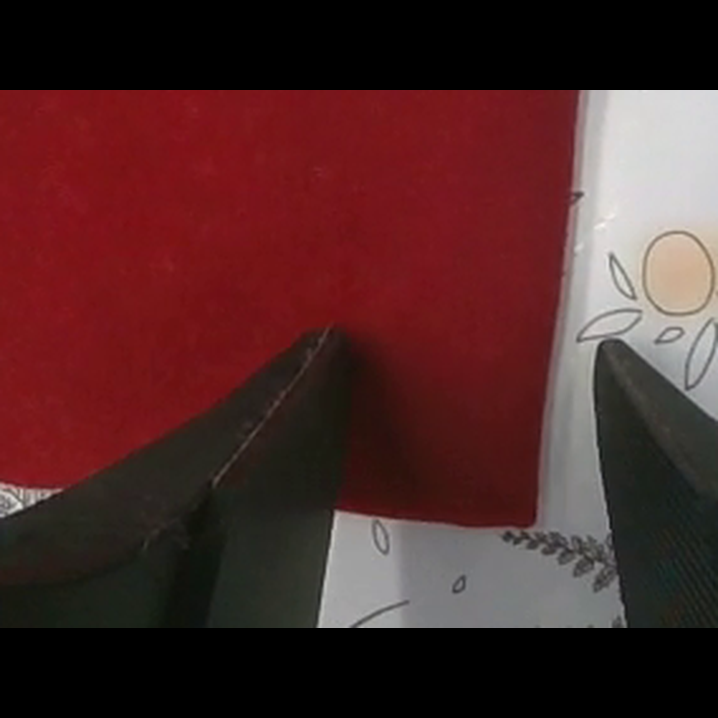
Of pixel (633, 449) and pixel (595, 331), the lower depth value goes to pixel (633, 449).
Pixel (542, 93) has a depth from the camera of 0.144 m.
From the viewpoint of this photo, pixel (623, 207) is 0.146 m away.
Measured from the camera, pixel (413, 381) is 0.156 m away.
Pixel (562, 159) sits 0.146 m from the camera.
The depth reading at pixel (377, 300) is 0.155 m.
